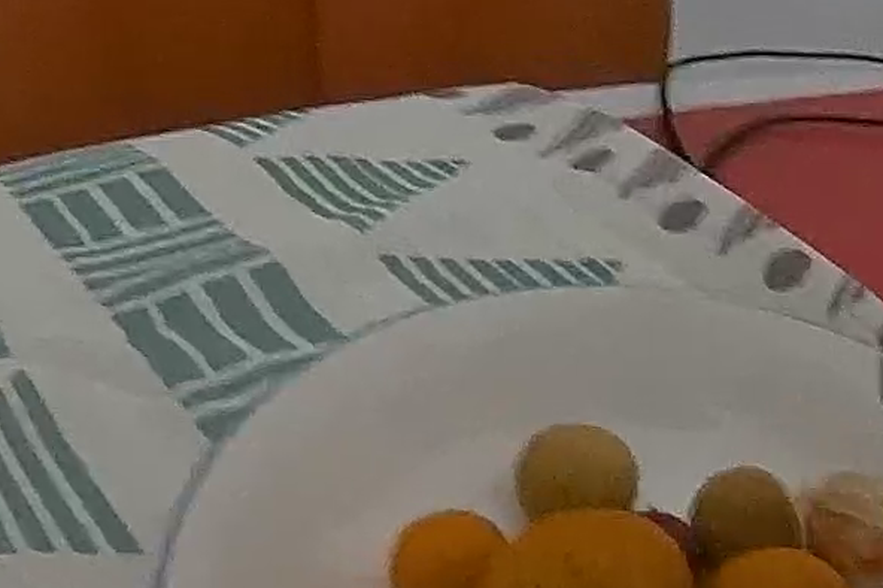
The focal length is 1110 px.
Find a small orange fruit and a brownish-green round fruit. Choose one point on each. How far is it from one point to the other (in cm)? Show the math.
Small orange fruit: at (440, 557), depth ≈ 21.3 cm
Brownish-green round fruit: at (573, 469), depth ≈ 23.4 cm
Gap across the image ≈ 3.4 cm
Depth gap = 23.4 - 21.3 = 2.1 cm
Distance = sqrt(gap across the image^2 + depth gap^2) = sqrt(3.4^2 + 2.1^2) = 4.0 cm
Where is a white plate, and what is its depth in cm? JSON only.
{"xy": [416, 421], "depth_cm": 24.2}
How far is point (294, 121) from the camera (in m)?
0.428
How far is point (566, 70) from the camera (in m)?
0.700
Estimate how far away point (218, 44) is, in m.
0.628
